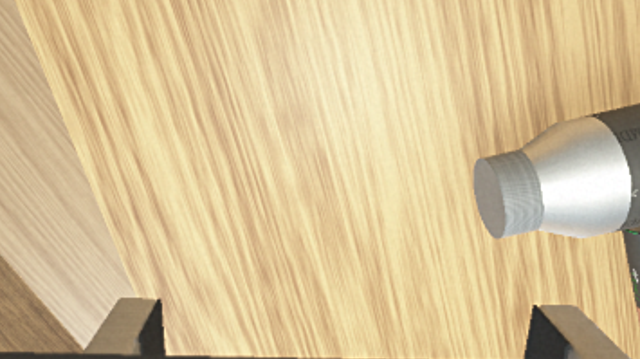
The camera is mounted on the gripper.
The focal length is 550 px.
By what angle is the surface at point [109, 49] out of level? 0°
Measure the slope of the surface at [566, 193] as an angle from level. 25°
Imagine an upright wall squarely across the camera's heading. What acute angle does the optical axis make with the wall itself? 14°
